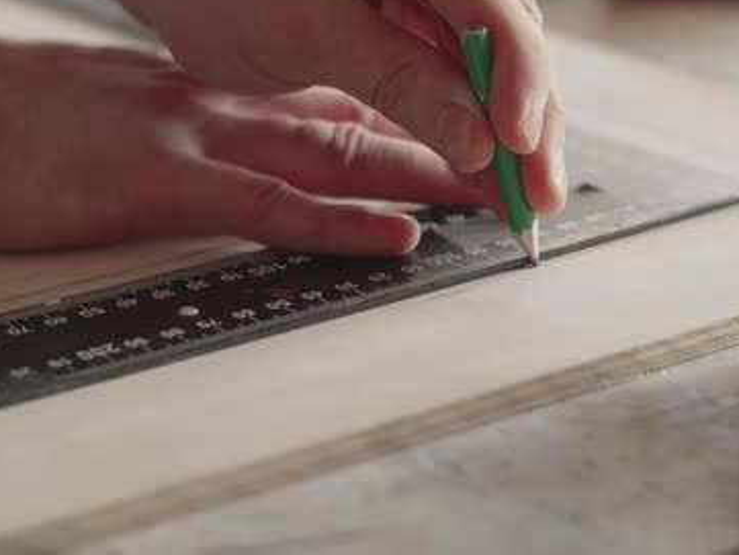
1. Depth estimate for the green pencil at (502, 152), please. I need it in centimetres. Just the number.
68.7
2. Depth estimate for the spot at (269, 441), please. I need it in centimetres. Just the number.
60.7
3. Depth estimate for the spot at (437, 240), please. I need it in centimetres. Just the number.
73.2
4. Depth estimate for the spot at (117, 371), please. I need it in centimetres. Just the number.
63.9
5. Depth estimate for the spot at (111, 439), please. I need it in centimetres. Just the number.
60.8
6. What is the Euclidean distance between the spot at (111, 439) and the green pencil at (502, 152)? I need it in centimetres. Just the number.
14.7
